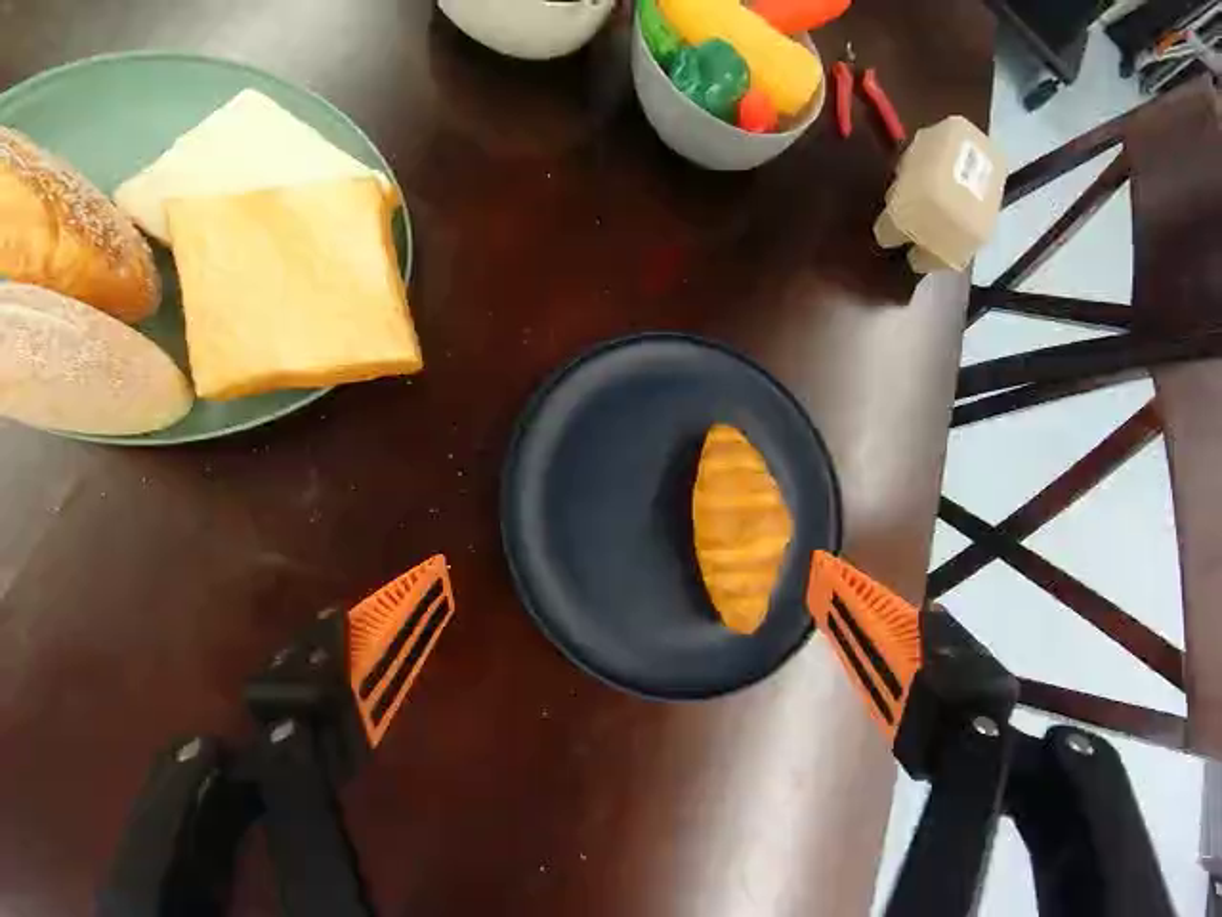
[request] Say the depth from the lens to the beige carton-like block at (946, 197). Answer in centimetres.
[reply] Approx. 40cm
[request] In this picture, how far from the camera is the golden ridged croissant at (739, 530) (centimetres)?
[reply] Approx. 30cm
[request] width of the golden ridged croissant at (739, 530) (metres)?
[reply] Approx. 0.07m
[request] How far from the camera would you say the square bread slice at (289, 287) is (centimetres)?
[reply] Approx. 25cm
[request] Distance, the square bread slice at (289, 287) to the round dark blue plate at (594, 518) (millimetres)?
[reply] Approx. 220mm
